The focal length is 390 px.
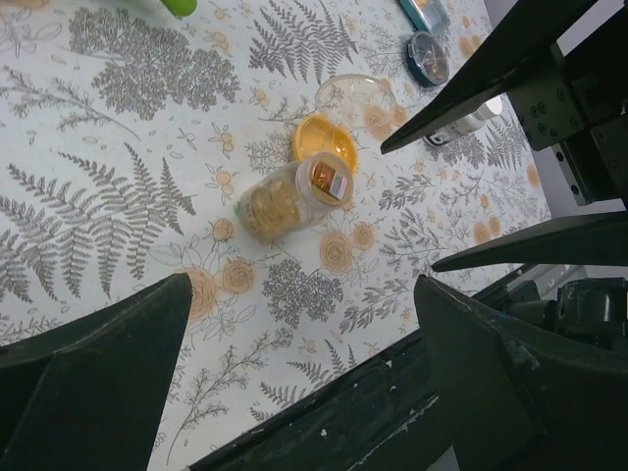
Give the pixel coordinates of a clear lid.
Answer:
(355, 93)

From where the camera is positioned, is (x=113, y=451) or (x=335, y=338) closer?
(x=113, y=451)

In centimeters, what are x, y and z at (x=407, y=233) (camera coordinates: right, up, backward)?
(11.5, 0.7, -43.8)

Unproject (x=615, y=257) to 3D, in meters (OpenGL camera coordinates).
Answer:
(0.126, -0.008, -0.155)

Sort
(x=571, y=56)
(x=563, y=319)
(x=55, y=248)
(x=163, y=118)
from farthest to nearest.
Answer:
(x=563, y=319), (x=163, y=118), (x=55, y=248), (x=571, y=56)

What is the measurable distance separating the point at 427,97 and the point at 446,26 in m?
0.12

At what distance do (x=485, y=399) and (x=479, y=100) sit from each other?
158 millimetres

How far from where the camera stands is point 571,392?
0.06 meters

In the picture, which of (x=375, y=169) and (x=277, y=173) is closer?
(x=277, y=173)

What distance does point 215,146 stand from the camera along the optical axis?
12.60 inches

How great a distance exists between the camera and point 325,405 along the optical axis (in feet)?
1.11

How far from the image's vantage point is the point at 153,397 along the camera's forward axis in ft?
0.38

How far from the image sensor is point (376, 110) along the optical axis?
1.461 feet

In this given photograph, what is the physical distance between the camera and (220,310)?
0.975 ft

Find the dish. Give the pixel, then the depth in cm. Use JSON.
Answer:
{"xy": [324, 141], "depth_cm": 37.8}

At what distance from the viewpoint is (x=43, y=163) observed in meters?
0.25

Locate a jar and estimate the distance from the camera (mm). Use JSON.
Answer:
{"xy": [294, 199], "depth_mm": 258}

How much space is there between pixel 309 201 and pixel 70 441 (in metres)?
0.19

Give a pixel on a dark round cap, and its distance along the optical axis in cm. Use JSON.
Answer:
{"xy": [429, 59], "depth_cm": 50.4}

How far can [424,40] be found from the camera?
19.79 inches

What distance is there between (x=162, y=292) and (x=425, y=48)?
1.663ft
